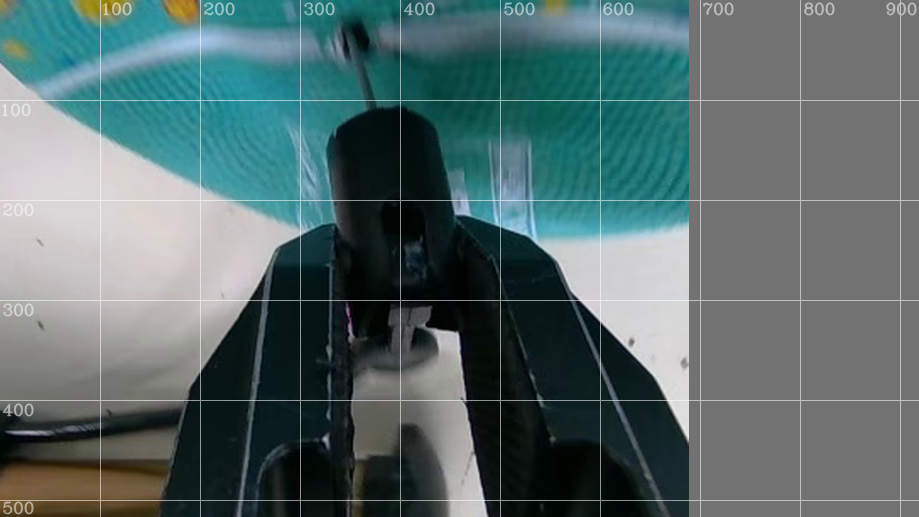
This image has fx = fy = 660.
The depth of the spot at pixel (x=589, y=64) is 0.100 m.
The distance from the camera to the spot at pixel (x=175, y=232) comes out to 0.227 m.
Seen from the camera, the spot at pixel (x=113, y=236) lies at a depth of 0.231 m.
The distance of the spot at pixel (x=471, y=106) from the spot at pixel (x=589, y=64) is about 0.022 m.
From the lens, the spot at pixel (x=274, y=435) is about 0.063 m away.
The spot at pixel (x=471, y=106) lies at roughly 0.115 m from the camera.
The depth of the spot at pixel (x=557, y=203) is 0.125 m.
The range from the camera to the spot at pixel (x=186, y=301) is 0.231 m.
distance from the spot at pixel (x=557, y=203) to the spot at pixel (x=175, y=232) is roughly 0.142 m
